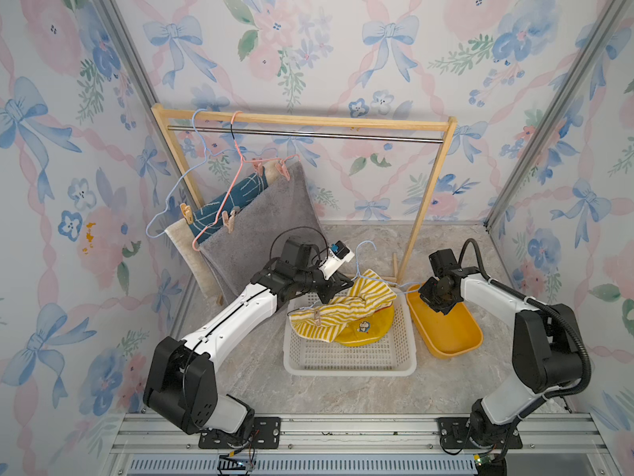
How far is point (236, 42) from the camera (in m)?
0.779
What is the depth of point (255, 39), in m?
0.778
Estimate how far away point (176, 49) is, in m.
0.787
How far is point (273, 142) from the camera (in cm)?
99.7
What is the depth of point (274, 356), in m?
0.888
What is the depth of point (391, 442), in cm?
74.8
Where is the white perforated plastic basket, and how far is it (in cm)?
(394, 354), 87.5 cm
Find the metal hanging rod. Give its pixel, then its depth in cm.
(181, 127), 63.2 cm
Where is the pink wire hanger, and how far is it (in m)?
(217, 221), 0.655 m
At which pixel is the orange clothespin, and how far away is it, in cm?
(186, 210), 66.6 cm
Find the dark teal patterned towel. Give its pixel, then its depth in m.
(206, 217), 0.731 m
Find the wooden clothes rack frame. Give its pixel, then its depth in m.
(161, 113), 0.603 m
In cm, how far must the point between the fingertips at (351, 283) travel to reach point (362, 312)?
9.1
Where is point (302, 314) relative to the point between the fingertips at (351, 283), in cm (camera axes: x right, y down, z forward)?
-13.2, 8.6, 1.1
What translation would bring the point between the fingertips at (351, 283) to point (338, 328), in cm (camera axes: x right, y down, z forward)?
-3.2, 14.0, 7.1
